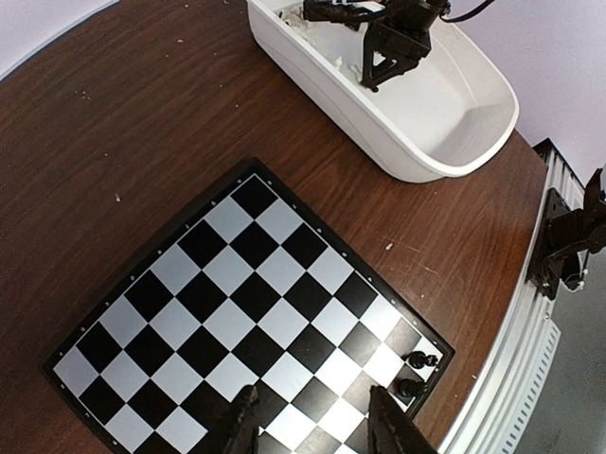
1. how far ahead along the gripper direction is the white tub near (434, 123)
14.2 in
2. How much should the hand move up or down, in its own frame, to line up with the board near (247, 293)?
2.4 in down
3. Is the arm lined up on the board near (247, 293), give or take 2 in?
no
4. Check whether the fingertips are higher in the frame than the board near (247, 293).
no
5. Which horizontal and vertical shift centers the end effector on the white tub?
6.4 in to the right and 2.5 in up
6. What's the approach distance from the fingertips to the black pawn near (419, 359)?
5.4 in
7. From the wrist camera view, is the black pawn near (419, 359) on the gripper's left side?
no
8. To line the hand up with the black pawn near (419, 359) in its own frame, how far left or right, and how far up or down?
3.9 in to the right and 5.1 in down
